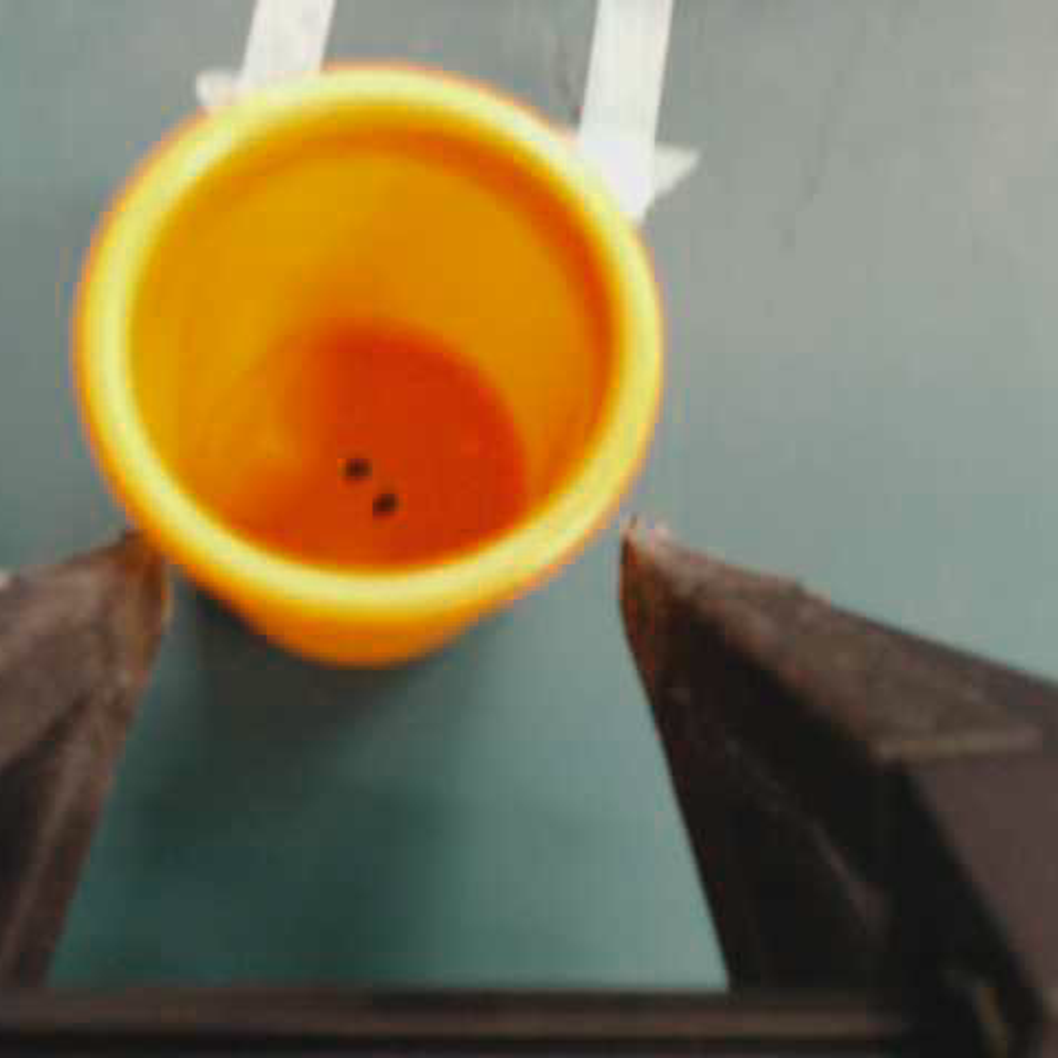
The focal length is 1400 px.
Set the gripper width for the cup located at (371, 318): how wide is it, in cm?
6.1 centimetres.
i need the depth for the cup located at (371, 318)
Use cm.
19.0 centimetres.
